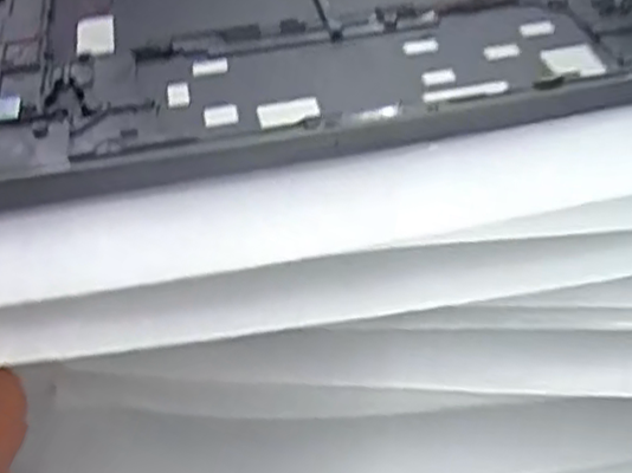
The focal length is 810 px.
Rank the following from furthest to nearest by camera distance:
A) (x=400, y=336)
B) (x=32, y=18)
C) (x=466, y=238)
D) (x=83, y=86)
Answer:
(x=32, y=18) → (x=83, y=86) → (x=400, y=336) → (x=466, y=238)

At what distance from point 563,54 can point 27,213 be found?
5.56 inches

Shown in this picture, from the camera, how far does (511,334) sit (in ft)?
0.625

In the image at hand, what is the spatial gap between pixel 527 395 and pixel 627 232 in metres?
0.051

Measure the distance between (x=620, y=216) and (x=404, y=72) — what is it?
7.4 centimetres

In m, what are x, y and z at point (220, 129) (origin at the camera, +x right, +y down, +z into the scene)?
(-0.023, -0.026, 0.203)

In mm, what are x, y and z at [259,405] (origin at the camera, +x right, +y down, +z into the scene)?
(-14, 43, 205)

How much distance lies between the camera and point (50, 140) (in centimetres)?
20.3

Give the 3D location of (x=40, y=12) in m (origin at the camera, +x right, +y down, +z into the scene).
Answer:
(-0.083, -0.067, 0.253)

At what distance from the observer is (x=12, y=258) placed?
0.583ft

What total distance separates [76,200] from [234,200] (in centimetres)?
3.5

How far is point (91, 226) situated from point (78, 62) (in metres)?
0.069

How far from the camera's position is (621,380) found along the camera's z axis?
19.7cm

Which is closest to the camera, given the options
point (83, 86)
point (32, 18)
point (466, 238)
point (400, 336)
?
point (466, 238)

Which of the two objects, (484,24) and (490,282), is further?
(484,24)

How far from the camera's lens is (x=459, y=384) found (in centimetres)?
20.0

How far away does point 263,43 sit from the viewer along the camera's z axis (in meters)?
0.233

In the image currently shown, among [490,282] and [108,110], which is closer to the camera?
[490,282]

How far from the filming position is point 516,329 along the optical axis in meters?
0.190

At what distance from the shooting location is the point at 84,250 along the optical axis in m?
0.178

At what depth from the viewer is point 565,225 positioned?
0.173m

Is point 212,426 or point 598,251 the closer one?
point 598,251
